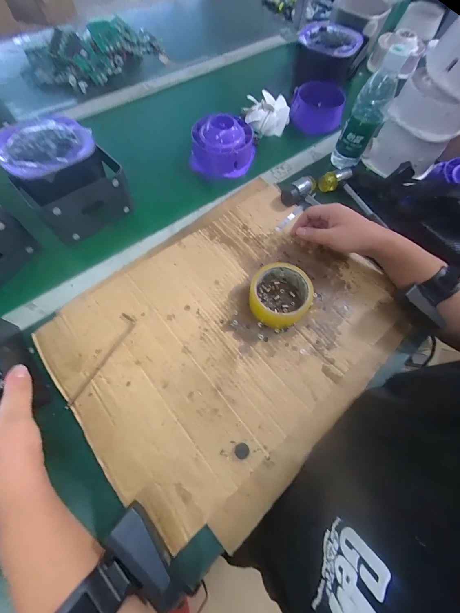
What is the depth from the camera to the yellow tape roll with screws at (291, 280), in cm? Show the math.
Opposite edges: (281, 262), (281, 329)
Real size parallel to the image plane ≈ 10.4 cm
Size in pixels = 329 - 262 = 67 px
Focal length ≈ 240 px
Distance = focal length × real size / size in pixels = 240 × 10.4 / 67 = 37.3 cm
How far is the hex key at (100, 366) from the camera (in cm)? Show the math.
Opposite edges: (128, 316), (70, 408)
Real size parallel to the image plane ≈ 15.6 cm
Size in pixels = √((128 - 70)² + (408 - 316)²) = 109 px
Distance = focal length × real size / size in pixels = 240 × 15.6 / 109 = 34.3 cm
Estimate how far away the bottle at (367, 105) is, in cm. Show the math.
Opposite edges: (400, 42), (340, 169)
Real size parallel to the image plane ≈ 26.0 cm
Size in pixels = √((400 - 340)² + (169 - 42)²) = 140 px
Distance = focal length × real size / size in pixels = 240 × 26.0 / 140 = 44.6 cm
